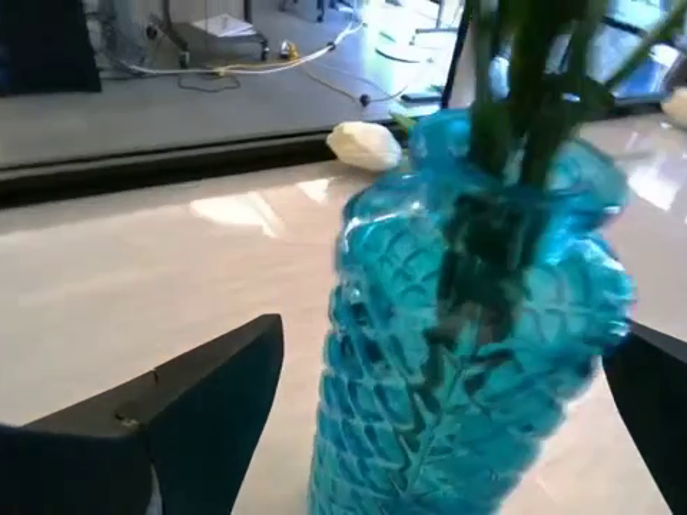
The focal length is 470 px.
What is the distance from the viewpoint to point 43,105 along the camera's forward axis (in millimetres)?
2123

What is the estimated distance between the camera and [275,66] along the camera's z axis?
2693mm

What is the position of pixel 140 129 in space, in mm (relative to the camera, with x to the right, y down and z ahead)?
(-840, -535, 2025)

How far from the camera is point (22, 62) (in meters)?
2.154

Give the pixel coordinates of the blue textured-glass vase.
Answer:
(478, 299)

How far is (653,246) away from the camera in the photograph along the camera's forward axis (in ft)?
0.969

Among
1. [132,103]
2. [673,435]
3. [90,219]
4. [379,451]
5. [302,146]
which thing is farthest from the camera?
[132,103]

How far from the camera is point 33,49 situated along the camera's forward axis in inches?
84.35

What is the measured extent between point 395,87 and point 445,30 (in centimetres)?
85.8

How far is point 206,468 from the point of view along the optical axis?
0.258ft

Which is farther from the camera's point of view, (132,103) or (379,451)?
(132,103)

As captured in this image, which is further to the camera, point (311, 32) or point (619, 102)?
point (311, 32)

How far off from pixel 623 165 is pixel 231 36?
8.812 ft

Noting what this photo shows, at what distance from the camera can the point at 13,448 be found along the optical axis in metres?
0.044

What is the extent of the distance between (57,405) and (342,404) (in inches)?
5.01

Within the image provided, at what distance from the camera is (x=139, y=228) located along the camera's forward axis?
256 mm

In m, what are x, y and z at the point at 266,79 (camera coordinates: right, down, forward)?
(-0.406, -0.959, 2.552)

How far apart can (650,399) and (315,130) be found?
11.44 inches
